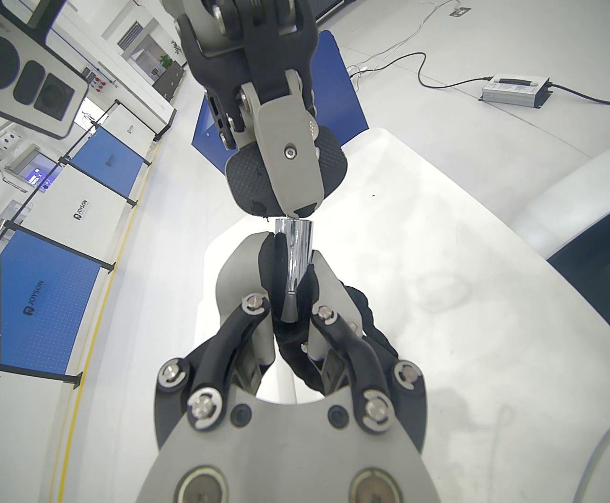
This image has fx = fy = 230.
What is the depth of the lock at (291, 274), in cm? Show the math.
Real span ≈ 5.0 cm
Edges: (291, 322), (293, 218)
Apparent span = √((293 − 291)² + (322 − 218)²) = 104 px
Distance from the camera = focal length × real span / apparent span = 230 × 5.0 / 104 = 11.1 cm
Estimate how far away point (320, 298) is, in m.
0.094
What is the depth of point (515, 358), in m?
0.234
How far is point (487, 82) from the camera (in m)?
1.069
